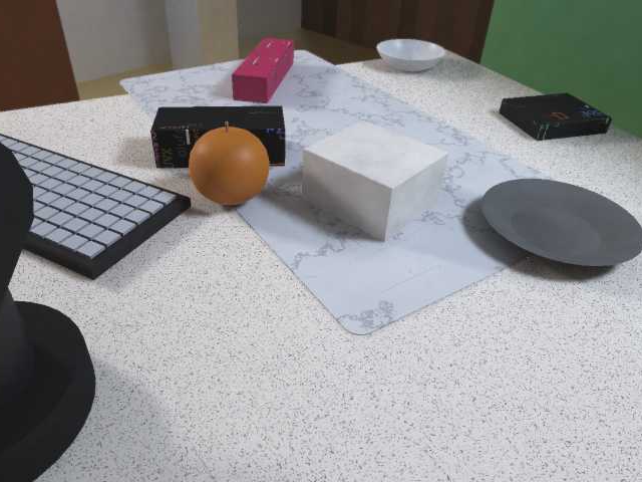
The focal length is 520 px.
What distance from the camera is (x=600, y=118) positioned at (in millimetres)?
687

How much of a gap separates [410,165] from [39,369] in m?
0.343

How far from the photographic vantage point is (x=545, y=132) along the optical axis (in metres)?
0.672

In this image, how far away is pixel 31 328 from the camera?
336 millimetres

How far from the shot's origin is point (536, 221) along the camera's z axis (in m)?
0.519

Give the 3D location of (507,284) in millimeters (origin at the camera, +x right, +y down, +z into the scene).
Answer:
(158, 37, 449)

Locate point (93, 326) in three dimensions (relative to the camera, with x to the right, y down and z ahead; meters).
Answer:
(-0.172, 0.065, 0.387)

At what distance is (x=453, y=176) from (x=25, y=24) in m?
1.744

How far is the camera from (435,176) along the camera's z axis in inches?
20.10

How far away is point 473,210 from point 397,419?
27.0 centimetres

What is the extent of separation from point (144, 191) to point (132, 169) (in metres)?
0.083

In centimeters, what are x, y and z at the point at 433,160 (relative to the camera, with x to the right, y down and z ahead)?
(10.6, -7.6, 49.6)

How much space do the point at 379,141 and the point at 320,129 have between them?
17.2 cm

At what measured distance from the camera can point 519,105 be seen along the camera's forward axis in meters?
0.712

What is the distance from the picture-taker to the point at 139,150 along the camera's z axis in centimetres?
61.4

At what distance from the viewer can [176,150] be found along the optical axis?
567 mm

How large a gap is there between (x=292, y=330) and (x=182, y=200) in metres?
0.193

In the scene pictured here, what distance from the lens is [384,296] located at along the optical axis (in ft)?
1.403
